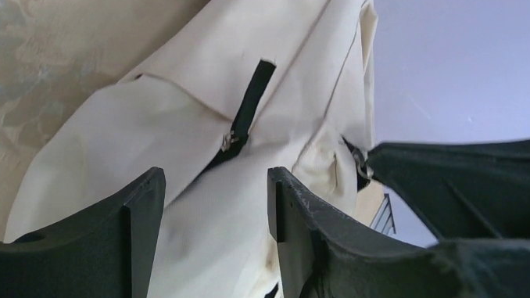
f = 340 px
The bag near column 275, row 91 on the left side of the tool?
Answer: No
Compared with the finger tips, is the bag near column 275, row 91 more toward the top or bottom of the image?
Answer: The bag near column 275, row 91 is nearer the top of the image than the finger tips.
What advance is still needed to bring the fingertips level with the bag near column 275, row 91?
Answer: 7.3 centimeters ahead.
